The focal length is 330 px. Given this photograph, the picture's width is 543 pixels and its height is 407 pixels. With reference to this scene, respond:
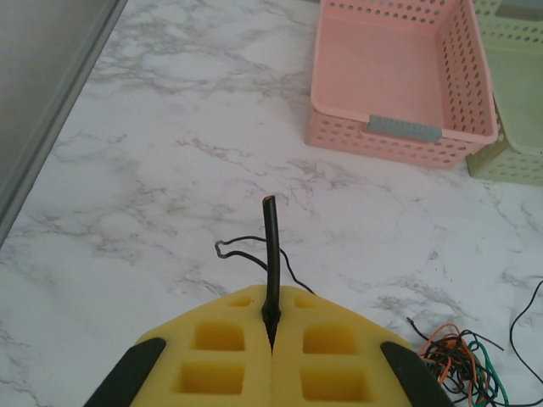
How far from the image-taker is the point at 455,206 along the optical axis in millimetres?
410

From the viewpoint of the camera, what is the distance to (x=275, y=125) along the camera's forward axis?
437mm

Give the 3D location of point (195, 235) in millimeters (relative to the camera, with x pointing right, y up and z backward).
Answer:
(-81, -35, -362)

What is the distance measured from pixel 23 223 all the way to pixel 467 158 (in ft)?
1.765

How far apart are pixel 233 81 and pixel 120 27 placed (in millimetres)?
197

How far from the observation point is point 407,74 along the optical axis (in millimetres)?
500

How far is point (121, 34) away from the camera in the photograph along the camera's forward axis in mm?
484

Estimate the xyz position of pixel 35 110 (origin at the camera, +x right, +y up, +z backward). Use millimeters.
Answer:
(-296, 116, -413)

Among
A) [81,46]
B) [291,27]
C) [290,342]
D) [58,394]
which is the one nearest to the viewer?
[290,342]

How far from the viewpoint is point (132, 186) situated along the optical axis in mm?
380

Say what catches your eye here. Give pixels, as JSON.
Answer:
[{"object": "black cable", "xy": [270, 246]}]

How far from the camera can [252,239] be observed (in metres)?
0.366

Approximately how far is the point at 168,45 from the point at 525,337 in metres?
0.579

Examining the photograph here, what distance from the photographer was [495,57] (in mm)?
537

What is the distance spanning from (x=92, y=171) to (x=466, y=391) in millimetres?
457

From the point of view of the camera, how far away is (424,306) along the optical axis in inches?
13.84

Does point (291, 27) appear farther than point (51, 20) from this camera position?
Yes

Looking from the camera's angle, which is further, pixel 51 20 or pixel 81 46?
pixel 81 46
